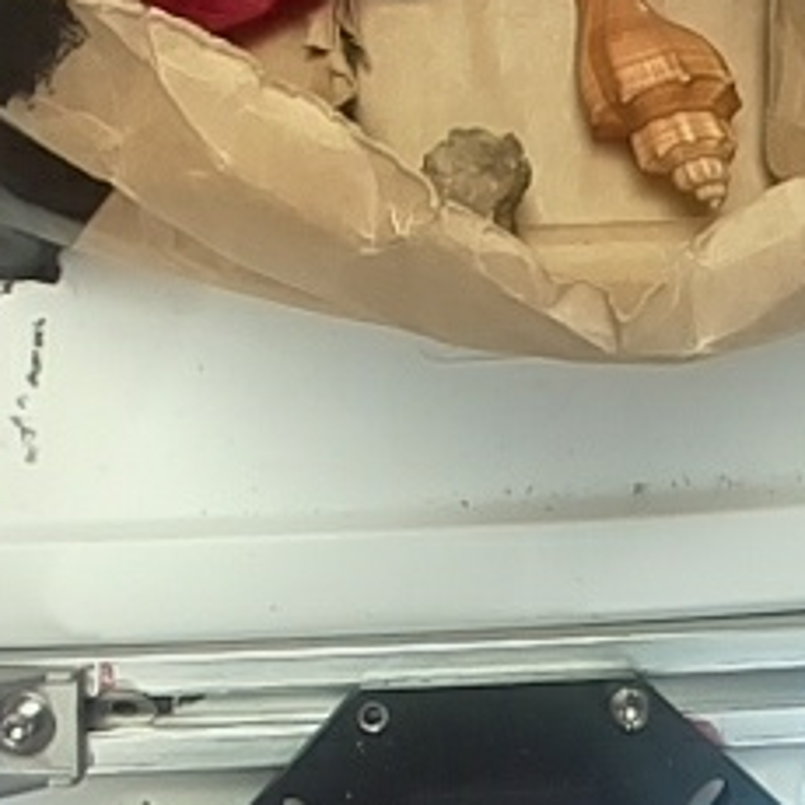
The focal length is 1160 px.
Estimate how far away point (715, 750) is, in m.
0.264
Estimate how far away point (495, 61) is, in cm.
29.2
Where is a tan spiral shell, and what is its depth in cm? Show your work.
Location: (656, 82)
Edges: (586, 102), (670, 22)
Span in pixels = sqrt((670 - 586)**2 + (102 - 22)**2) = 116 px
Actual span ~ 2.6 cm
Distance from the camera = focal length * actual span / span in pixels = 1160 * 2.6 / 116 = 26.0 cm
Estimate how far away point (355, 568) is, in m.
0.286
